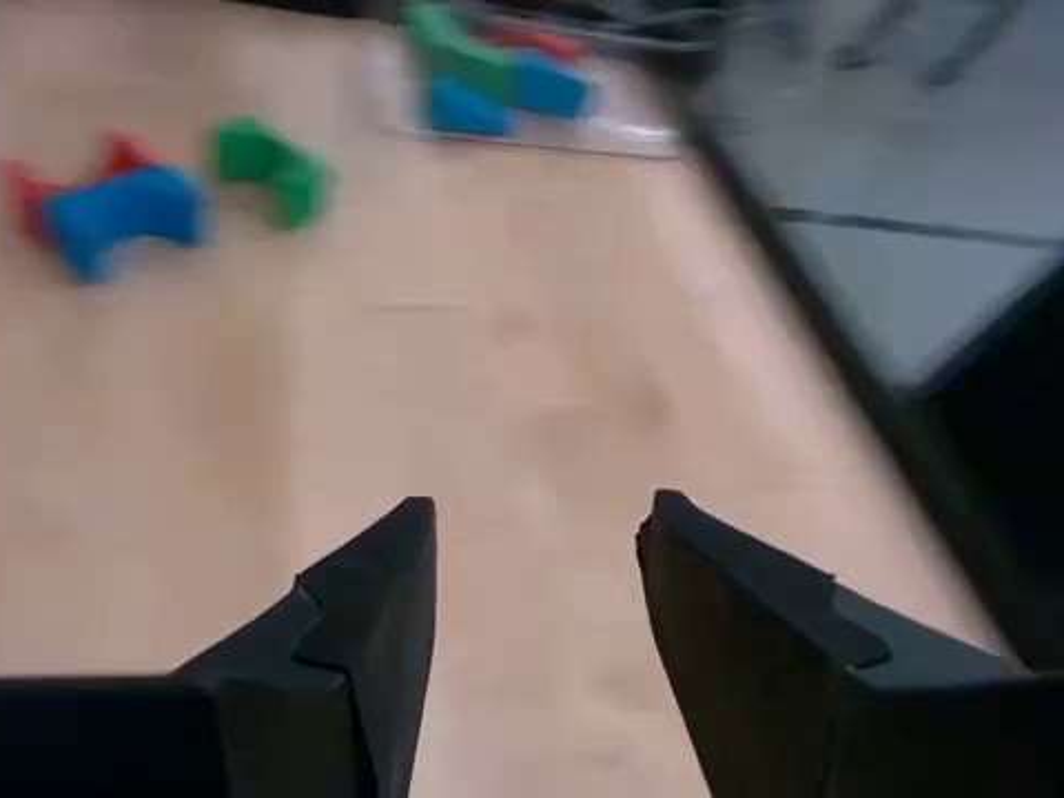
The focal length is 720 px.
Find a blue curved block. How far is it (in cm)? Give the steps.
Position in the image: (140, 202)
Opposite edges: (57, 247), (199, 192)
Span in pixels = √((199 - 57)² + (247 - 192)²) = 152 px
Actual span ≈ 6.5 cm
Distance = focal length · actual span / span in pixels = 720 · 6.5 / 152 = 30.8 cm
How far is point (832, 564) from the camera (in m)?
0.32
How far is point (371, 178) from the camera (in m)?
0.42
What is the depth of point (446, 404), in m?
0.33
